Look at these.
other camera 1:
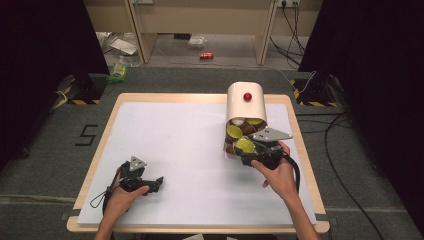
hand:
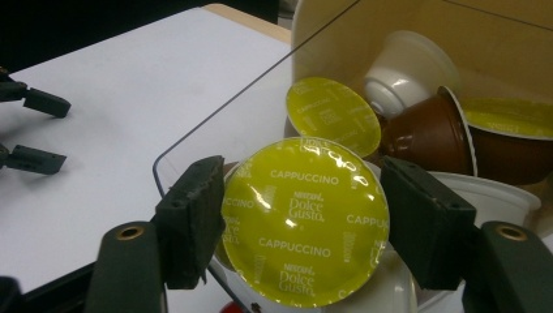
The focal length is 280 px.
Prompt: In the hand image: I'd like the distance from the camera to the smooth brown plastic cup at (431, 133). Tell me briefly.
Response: Estimated at 12.1 cm.

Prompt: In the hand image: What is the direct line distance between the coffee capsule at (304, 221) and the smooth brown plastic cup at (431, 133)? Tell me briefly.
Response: ~7.4 cm

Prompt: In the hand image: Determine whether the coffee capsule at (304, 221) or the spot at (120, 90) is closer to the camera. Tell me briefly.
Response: Closer: the coffee capsule at (304, 221)

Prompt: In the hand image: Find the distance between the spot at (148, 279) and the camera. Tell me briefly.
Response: Roughly 5.1 cm from the viewpoint.

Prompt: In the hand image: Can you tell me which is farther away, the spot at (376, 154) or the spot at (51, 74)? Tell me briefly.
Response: The spot at (51, 74).

